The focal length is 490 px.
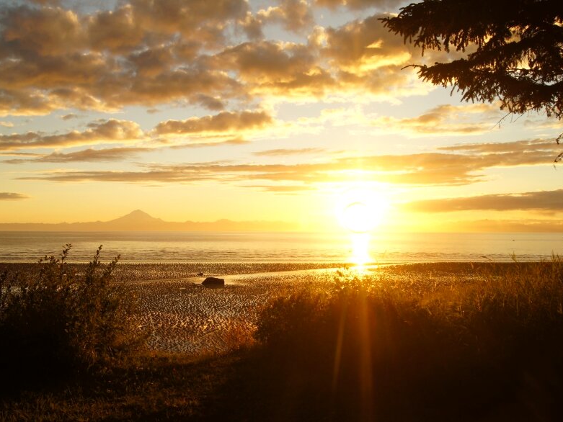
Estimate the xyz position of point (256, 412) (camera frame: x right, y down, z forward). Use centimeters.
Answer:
(-36, 291, 706)

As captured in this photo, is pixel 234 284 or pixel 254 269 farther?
pixel 254 269

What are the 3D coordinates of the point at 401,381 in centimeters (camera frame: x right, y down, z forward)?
(194, 276, 796)

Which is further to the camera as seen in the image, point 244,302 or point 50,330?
point 244,302

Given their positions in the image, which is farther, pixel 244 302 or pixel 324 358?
pixel 244 302

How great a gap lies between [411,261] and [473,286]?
5899 centimetres

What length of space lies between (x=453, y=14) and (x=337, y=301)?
748cm

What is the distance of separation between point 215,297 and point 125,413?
2260cm

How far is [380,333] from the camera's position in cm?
892

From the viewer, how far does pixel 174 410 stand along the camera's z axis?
278 inches

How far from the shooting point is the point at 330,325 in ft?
31.2

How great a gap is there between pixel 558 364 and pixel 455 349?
4.73 feet

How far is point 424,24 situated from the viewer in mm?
12771

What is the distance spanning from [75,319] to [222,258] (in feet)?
204

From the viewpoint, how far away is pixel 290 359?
9.34 meters

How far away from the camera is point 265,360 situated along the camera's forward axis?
9.60 metres

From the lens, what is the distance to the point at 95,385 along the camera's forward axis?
8.20 meters

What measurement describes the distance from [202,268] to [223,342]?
36455 mm

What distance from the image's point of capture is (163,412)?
22.9 feet

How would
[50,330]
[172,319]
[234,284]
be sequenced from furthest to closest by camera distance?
1. [234,284]
2. [172,319]
3. [50,330]

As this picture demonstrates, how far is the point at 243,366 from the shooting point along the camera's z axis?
9427mm

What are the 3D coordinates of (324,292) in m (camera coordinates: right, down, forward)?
(0.93, 1.77, 10.75)

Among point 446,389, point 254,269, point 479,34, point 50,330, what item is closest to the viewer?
point 446,389
